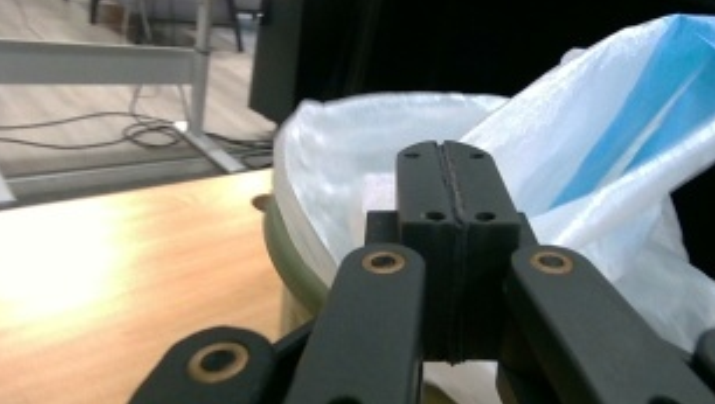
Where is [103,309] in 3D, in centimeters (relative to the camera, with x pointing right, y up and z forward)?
(-20.0, -8.6, 42.5)

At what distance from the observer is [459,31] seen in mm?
1557

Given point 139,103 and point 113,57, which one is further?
point 139,103

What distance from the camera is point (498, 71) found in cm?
146.0

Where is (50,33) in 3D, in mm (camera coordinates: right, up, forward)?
(-1720, 951, 3028)

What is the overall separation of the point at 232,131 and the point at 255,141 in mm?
128

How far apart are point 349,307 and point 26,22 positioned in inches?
146.88

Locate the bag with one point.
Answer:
(641, 117)

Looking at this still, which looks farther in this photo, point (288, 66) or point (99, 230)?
point (288, 66)

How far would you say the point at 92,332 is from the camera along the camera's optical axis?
402 mm

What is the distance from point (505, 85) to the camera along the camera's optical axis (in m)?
1.449

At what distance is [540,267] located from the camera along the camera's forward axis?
2.85 inches

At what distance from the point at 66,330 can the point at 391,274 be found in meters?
0.403

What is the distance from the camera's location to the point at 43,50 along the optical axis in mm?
1703

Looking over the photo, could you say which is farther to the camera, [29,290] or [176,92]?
[176,92]

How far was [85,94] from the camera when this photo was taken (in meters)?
2.390

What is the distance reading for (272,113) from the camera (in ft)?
7.271

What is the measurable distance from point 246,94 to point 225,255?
250.8 centimetres
